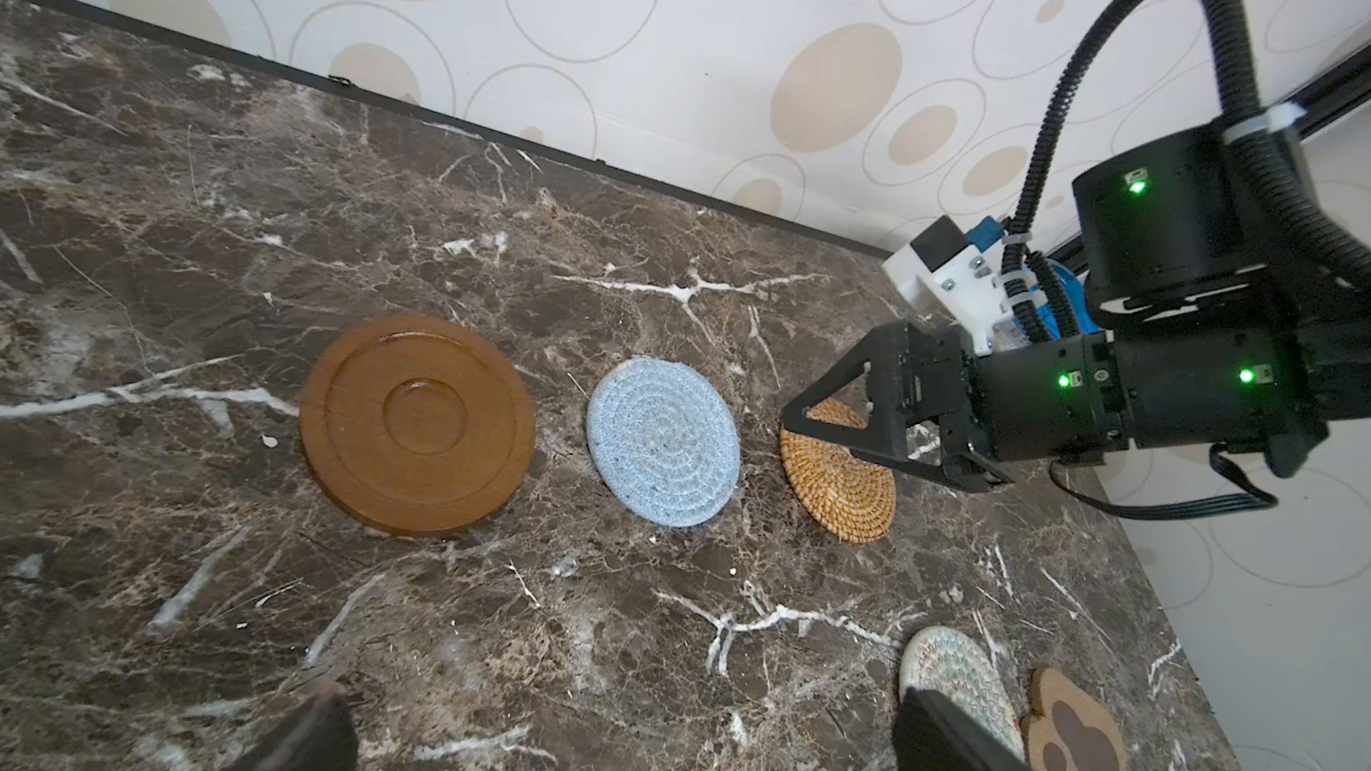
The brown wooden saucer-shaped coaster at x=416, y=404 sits 27 cm from the camera.
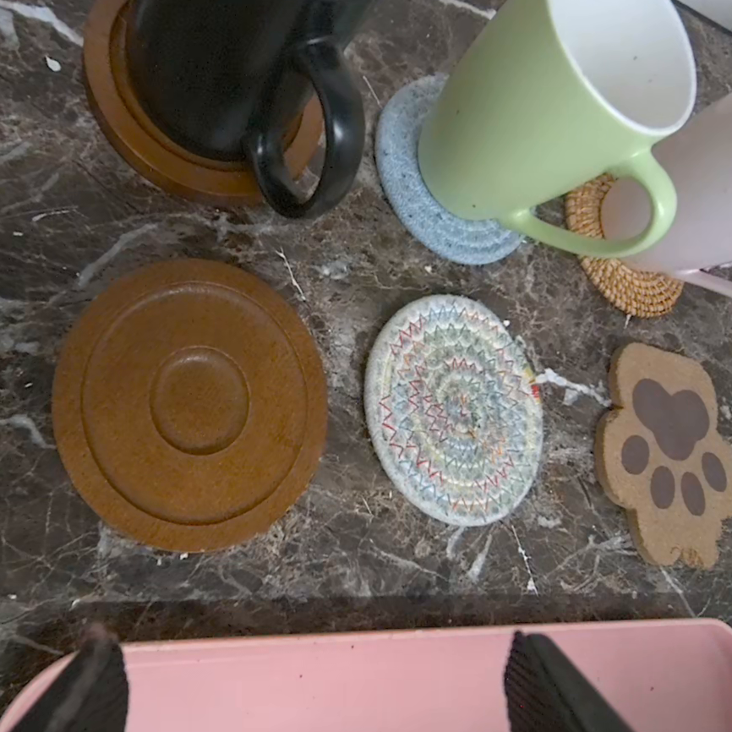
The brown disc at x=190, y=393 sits 23 cm from the camera.
